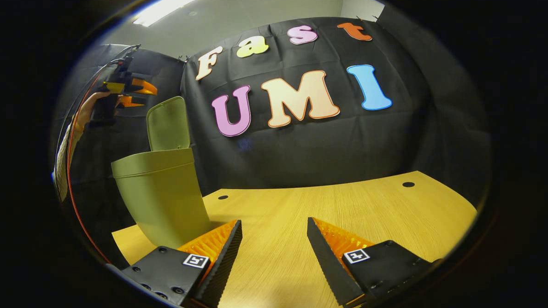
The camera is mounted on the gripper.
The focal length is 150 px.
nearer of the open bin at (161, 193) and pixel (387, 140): the open bin at (161, 193)
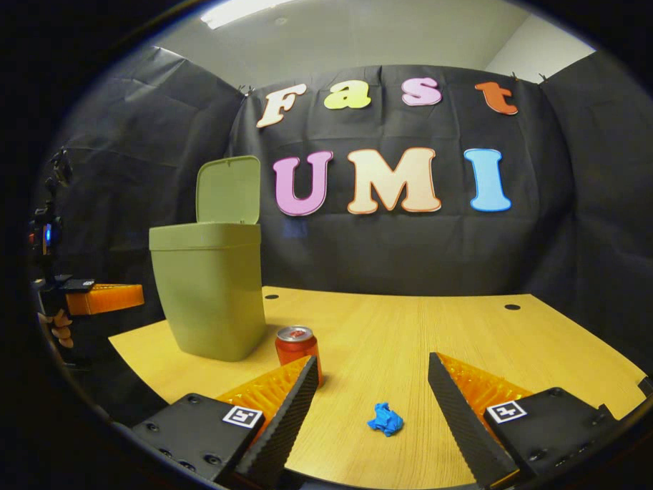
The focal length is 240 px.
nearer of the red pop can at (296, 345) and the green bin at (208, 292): the red pop can
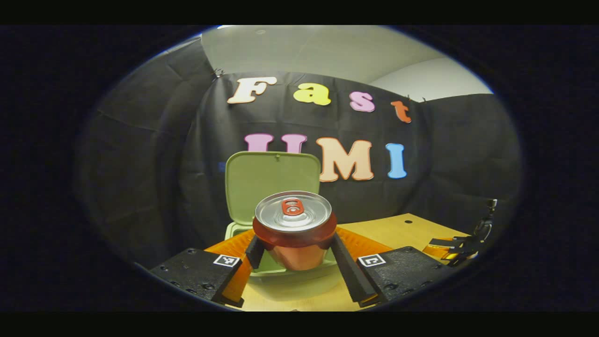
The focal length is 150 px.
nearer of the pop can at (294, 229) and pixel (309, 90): the pop can at (294, 229)
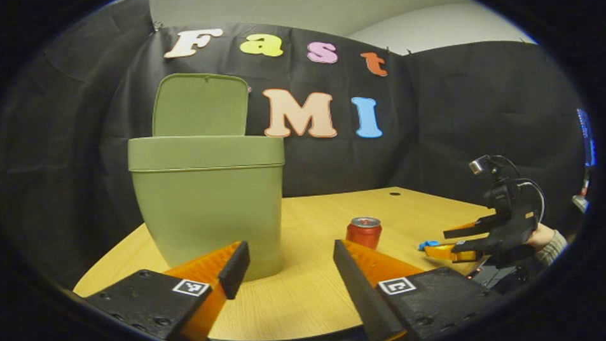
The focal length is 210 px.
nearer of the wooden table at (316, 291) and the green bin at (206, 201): the green bin
